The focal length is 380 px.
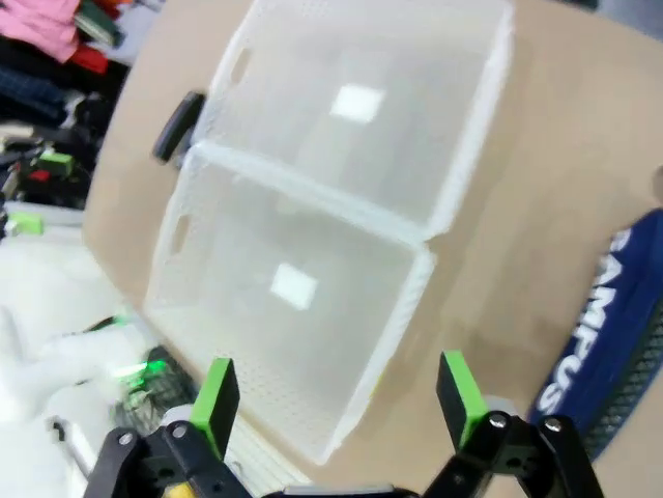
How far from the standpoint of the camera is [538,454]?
81 millimetres

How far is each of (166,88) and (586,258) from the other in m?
0.62

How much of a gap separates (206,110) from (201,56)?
0.20 metres

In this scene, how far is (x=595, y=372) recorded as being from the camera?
186 mm

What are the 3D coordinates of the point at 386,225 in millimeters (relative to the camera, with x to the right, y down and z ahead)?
(37, -22, 271)

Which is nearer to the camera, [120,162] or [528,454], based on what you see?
[528,454]

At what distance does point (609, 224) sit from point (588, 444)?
0.570 feet

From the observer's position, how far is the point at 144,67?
1.906 feet

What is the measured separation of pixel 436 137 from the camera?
32.3cm

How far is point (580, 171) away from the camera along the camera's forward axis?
0.858 ft

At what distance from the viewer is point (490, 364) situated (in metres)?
0.29

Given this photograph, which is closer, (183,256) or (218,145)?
(218,145)

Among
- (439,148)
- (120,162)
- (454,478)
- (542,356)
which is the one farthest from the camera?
(120,162)

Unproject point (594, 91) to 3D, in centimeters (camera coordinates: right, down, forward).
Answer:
(22.7, -14.5, 25.3)

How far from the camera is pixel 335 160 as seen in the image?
374 mm

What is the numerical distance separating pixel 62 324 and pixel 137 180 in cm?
148.6

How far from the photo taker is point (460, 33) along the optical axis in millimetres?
302

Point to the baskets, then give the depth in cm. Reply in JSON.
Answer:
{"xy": [310, 414], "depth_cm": 35.9}
